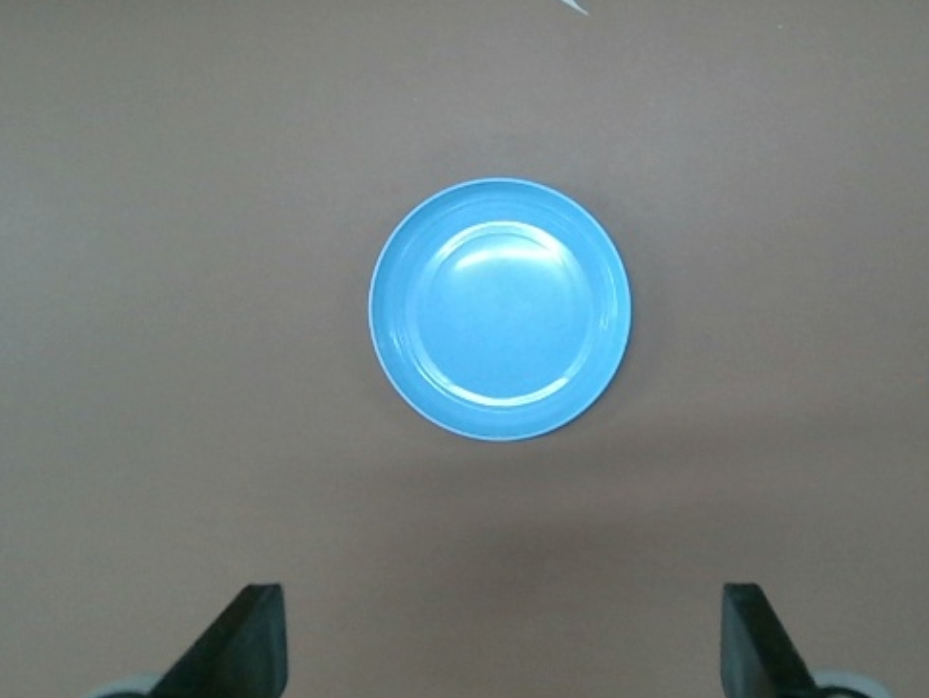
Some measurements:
Prompt: Planning a pinch grasp on the blue plate at (501, 306): how wide is it (centimetres)?
Response: About 20.0 centimeters.

Prompt: From the camera, how far is the blue plate at (501, 306) (centimetres)?
Response: About 57.5 centimeters.

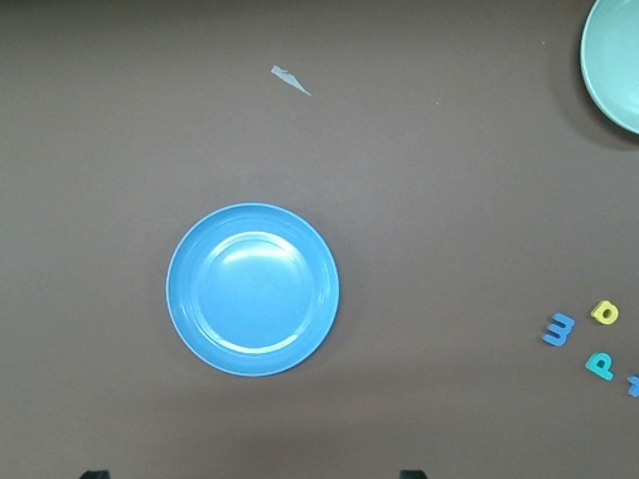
Prompt: From the camera, how far is the blue plate at (253, 289) (centimetres)?
Response: About 57.5 centimeters.

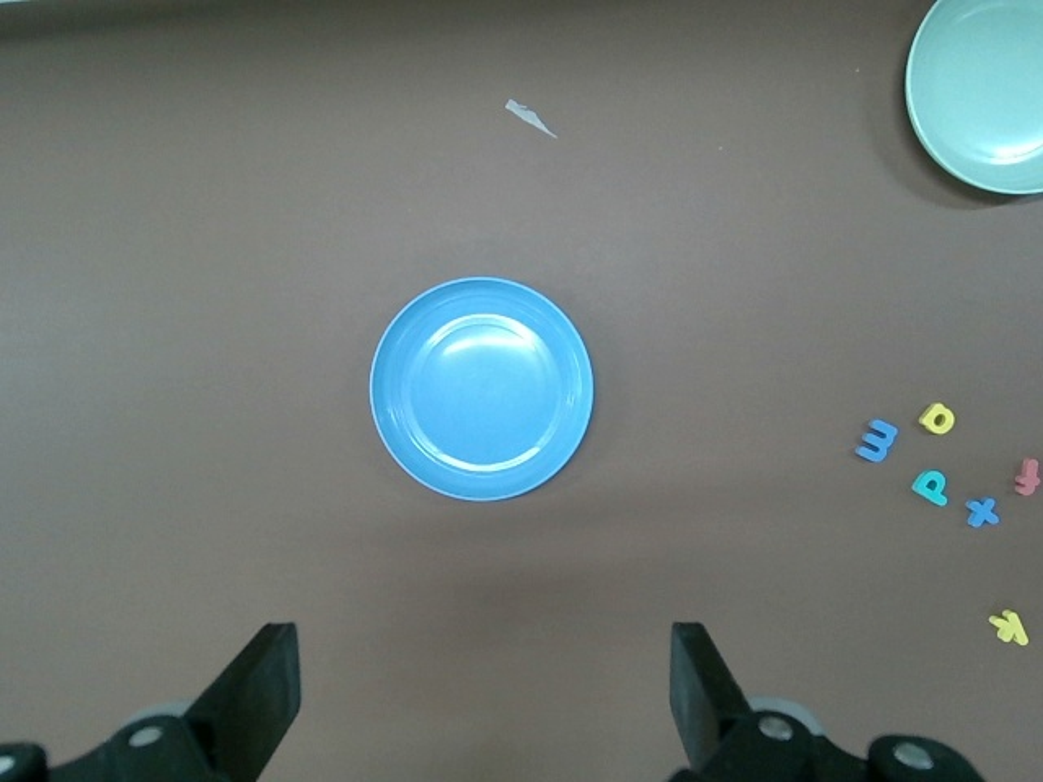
Prompt: From the camera, how far is the blue plate at (483, 388) (centimetres)?
Response: About 57.5 centimeters.

